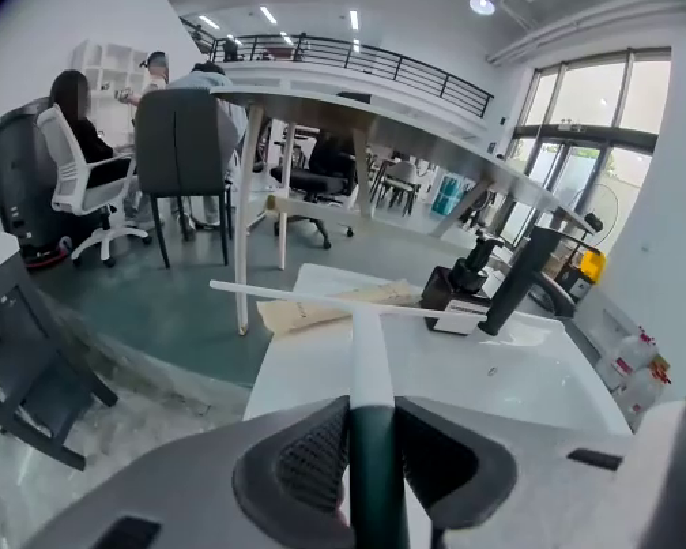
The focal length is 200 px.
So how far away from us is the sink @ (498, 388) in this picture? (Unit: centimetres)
About 18.8 centimetres.
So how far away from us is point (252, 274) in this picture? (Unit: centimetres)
About 104.4 centimetres.
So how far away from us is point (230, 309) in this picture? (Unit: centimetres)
About 80.8 centimetres.
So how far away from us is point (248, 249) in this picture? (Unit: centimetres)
About 125.0 centimetres.
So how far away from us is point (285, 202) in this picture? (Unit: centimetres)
About 72.1 centimetres.
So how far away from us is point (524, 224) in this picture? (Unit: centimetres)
About 297.9 centimetres.
